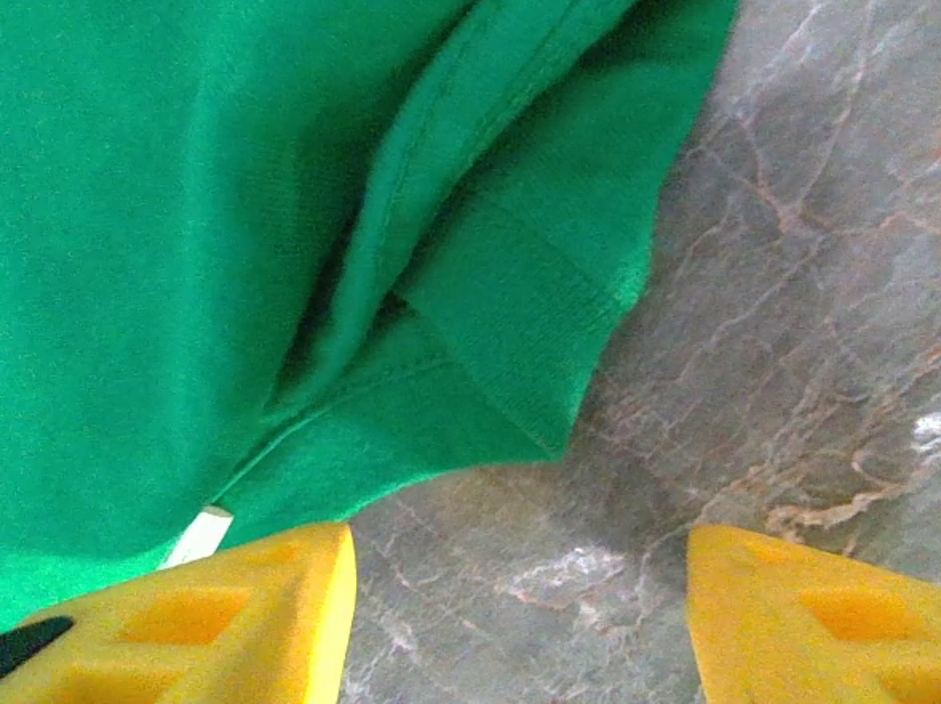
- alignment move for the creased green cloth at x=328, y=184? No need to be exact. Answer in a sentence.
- It needs 3 centimetres left and 5 centimetres up.
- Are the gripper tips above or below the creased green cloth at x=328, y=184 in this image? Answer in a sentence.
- The gripper tips appear below the creased green cloth at x=328, y=184 in the image.
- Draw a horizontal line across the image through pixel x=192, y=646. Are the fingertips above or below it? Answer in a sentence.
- The fingertips appear above pixel x=192, y=646 in the image.
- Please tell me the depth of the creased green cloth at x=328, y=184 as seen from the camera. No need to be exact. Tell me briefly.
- 9 centimetres, roughly.
